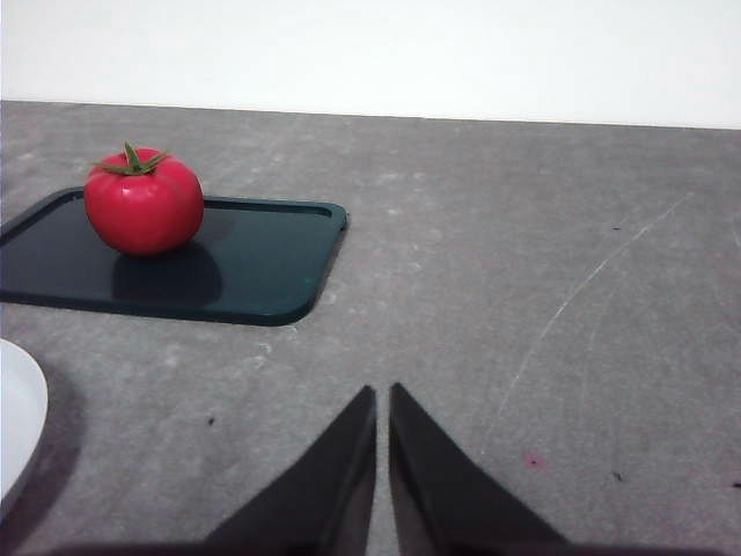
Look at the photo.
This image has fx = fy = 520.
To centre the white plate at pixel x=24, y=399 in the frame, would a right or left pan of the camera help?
left

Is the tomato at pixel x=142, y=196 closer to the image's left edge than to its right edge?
yes

